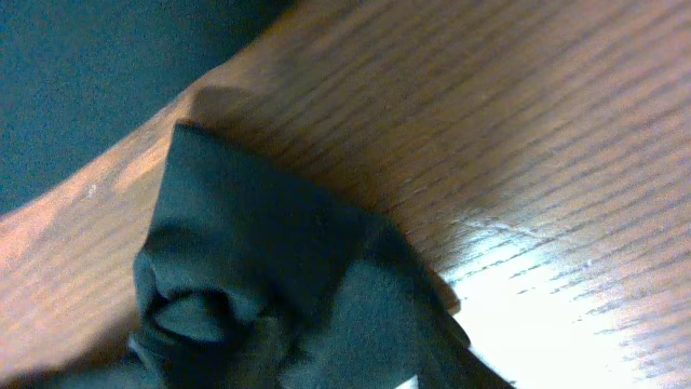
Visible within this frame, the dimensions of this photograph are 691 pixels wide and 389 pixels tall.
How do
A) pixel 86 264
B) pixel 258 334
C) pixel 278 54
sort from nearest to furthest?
pixel 258 334, pixel 278 54, pixel 86 264

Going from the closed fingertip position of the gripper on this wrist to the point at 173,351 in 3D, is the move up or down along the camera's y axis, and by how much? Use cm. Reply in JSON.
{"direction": "down", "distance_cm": 1.8}

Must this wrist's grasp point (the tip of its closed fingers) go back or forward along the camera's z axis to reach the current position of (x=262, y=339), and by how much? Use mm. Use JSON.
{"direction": "back", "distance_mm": 27}

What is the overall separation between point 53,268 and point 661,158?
193mm

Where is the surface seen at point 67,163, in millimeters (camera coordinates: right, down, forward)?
(-90, -10, 114)

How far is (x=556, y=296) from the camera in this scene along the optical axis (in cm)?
9.6

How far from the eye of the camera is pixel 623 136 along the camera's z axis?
8.0cm

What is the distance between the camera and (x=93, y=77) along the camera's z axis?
102 millimetres

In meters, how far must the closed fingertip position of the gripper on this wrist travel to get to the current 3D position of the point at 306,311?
0.016

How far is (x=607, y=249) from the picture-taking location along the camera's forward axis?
0.089 meters

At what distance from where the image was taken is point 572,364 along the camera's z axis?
101 mm

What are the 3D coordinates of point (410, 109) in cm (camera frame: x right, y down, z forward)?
(1.7, -2.1, 8.8)

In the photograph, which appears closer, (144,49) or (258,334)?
(258,334)

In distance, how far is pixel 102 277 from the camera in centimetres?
12.7

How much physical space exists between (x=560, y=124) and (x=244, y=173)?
0.082 metres

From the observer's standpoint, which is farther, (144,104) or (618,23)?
(144,104)

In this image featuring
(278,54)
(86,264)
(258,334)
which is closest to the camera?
(258,334)

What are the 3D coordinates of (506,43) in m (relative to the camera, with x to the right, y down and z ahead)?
(0.038, -0.034, 0.079)

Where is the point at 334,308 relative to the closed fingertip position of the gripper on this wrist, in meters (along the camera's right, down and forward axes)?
(-0.002, 0.000, 0.010)

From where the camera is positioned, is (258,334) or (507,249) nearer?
(258,334)

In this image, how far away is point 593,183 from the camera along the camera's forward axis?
8.5cm

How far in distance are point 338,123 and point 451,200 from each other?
3.6cm

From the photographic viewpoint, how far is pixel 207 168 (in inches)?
3.97

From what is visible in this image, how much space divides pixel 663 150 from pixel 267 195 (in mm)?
98

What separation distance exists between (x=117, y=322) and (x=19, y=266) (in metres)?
0.044

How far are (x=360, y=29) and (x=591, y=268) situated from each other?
0.280 ft

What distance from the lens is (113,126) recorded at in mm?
106
